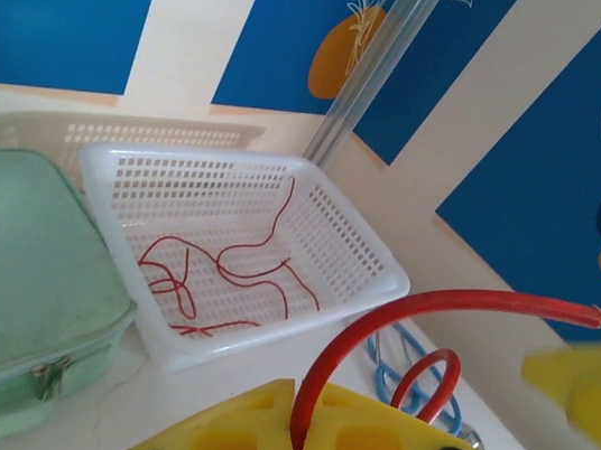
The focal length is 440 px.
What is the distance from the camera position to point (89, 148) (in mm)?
441

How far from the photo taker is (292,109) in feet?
2.339

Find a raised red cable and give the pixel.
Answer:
(426, 308)

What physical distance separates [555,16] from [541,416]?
0.556 meters

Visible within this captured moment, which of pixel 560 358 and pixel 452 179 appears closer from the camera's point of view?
pixel 560 358

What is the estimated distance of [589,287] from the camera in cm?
58.6

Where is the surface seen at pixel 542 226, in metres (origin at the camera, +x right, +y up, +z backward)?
(0.336, -0.003, -0.616)

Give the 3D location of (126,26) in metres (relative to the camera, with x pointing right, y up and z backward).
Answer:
(-0.177, 0.202, -0.448)

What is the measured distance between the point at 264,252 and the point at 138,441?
1.004ft

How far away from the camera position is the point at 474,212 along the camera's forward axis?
2.208 ft

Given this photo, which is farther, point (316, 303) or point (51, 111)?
point (316, 303)

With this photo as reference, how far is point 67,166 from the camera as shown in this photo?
1.715 ft

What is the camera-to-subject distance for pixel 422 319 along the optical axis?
742 millimetres

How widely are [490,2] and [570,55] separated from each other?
0.133 m

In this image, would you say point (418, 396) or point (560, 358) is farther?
point (418, 396)

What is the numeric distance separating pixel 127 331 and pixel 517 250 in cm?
53.4

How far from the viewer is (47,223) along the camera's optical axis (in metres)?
0.369

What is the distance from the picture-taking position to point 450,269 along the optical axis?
2.312 ft
